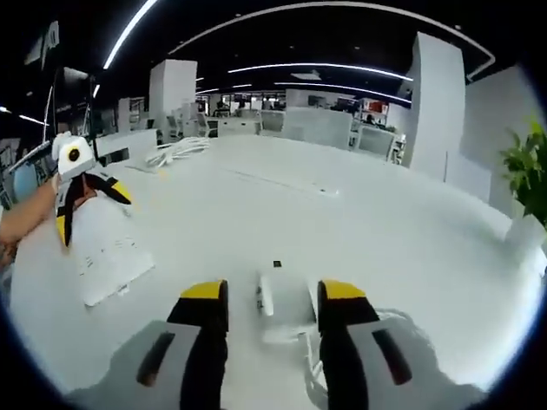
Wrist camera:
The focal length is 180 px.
Operator: How far into the scene is the point at 195,246, counting from the camera? Measure in inches.
Robot: 7.5
Operator: Estimate, in the real 3D scene, the distance from the point at 261,62 to the point at 195,246. Measure in inches.
Robot: 213.3
Operator: In terms of depth, which comes first from the camera: the point at 268,119 or the point at 344,202?
Robot: point at 344,202
Operator: Which is nearer in depth, the point at 261,62 or the point at 415,202?
Robot: point at 415,202
Operator: What is the depth value of the point at 357,231? Measure in inches.
Robot: 9.2
Operator: Tell me if the point at 280,186 is nearer to the camera than 10 in. Answer yes or no.
Robot: no
Operator: how far the point at 344,202 from the point at 268,119
Measure in inches.
Robot: 92.9
Operator: How far apart, point to point, are the point at 415,202 and the point at 357,231? Measure in inches.
Robot: 9.6
